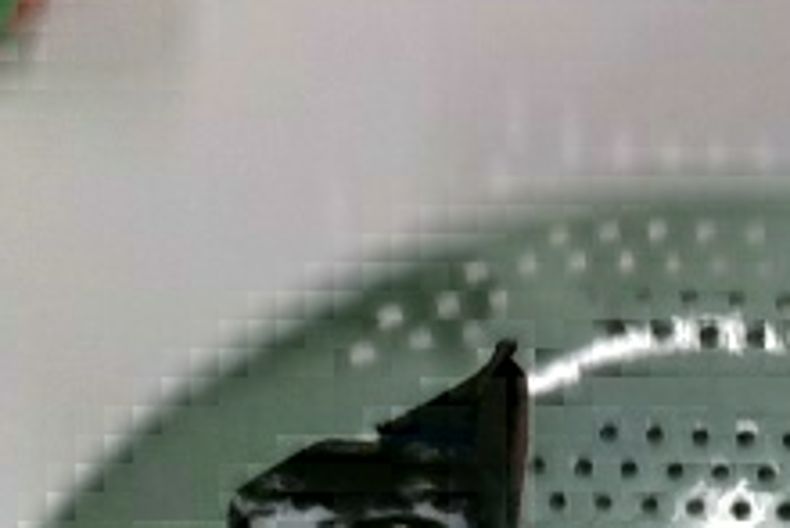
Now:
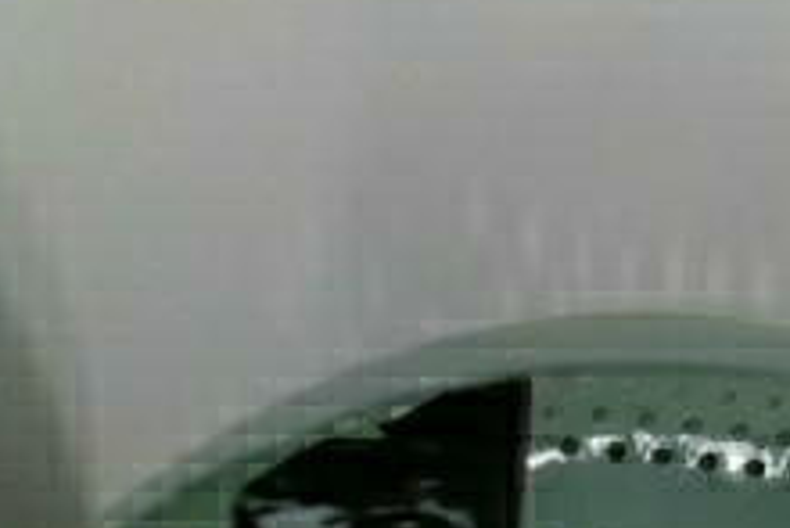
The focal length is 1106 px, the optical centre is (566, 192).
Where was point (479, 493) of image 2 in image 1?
on the gripper
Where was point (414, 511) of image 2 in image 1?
on the gripper
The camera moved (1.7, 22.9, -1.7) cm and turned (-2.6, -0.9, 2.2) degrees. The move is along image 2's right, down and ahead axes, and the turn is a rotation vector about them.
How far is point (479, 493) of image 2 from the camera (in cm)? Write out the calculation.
Same point in image 1: it moves with the camera, so can't triangulate
Estimated depth ≈ 11.6 cm
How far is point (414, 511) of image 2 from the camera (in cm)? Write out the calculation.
Same point in image 1: it moves with the camera, so can't triangulate
Estimated depth ≈ 10.9 cm
